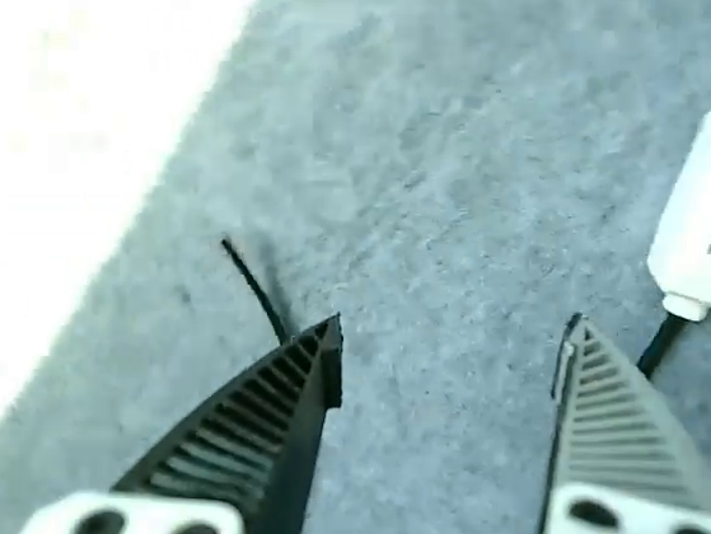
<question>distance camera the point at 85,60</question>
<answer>188 mm</answer>
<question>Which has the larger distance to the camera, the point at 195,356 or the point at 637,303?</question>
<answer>the point at 195,356</answer>
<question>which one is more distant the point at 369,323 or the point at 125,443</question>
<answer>the point at 125,443</answer>
